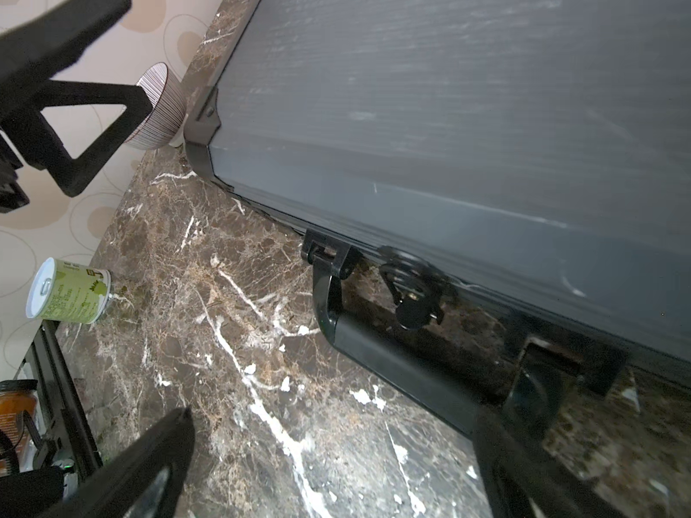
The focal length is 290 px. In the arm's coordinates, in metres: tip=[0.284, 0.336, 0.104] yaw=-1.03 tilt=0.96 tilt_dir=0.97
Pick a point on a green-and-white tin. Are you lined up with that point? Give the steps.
Green-and-white tin: pixel (71, 288)
Spot straight below the gripper: (415, 405)
Error right in the image ~ -0.418 m
Error up in the image ~ 0.111 m
Image right, in the arm's axes = (cos(yaw), sin(yaw)) = (cos(-1.03), sin(-1.03)) = (0.515, -0.857)
Image up, in the arm's axes = (-sin(yaw), cos(yaw)) = (0.857, 0.515)
Move = error right * image right + error up * image up = -0.418 * (0.515, -0.857) + 0.111 * (0.857, 0.515) = (-0.120, 0.415) m
New position = tip + move = (0.284, 0.336) + (-0.120, 0.415) = (0.164, 0.751) m
Length of the move = sqrt((-0.120)**2 + 0.415**2) = 0.432 m
Lined up (within 0.02 m)? 0.432 >= 0.02, so no
